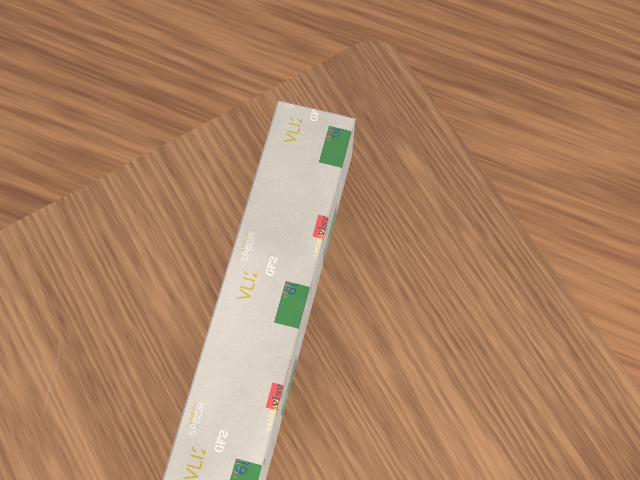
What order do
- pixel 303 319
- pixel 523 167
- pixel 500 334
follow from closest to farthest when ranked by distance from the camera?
pixel 303 319 < pixel 500 334 < pixel 523 167

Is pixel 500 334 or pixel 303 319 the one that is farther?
pixel 500 334

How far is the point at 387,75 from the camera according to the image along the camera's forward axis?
0.439 m

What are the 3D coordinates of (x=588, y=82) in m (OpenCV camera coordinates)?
(0.150, -0.088, 0.439)

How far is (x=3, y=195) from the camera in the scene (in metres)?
0.417

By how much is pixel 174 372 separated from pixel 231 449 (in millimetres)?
70

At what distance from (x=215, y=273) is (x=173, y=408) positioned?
70 mm

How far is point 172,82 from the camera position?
438 mm

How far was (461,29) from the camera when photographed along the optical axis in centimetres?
44.9

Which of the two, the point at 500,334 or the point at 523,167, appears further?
the point at 523,167

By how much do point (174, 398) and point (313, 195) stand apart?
121mm

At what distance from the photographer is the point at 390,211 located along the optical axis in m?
0.414

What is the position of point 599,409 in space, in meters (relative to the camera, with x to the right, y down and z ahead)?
(0.136, 0.082, 0.382)

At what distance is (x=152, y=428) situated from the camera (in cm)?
37.9

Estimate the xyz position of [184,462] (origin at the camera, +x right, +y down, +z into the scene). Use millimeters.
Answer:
(-57, 93, 329)

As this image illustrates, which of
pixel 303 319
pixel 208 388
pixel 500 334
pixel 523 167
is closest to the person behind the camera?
pixel 208 388

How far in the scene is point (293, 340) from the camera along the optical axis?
34.5 cm

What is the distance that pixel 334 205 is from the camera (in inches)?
15.06

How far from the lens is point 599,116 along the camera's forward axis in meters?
0.432

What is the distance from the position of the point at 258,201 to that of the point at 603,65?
0.218 m

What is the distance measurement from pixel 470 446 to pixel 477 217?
117 millimetres

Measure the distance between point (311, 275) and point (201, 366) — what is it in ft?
0.207
